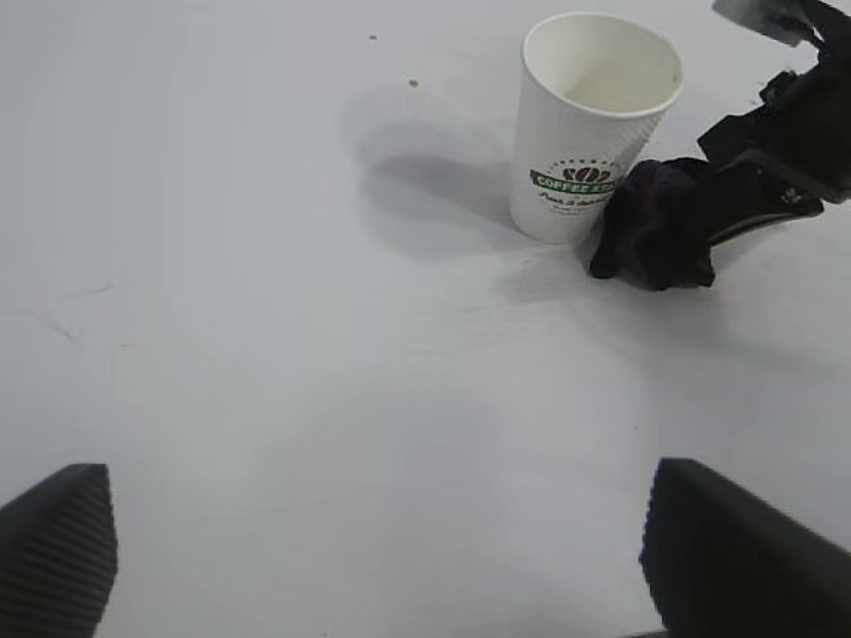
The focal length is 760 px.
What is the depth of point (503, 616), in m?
0.350
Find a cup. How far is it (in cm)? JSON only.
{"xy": [603, 80], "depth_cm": 42.6}
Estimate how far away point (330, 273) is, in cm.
45.5
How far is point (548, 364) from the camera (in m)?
0.430
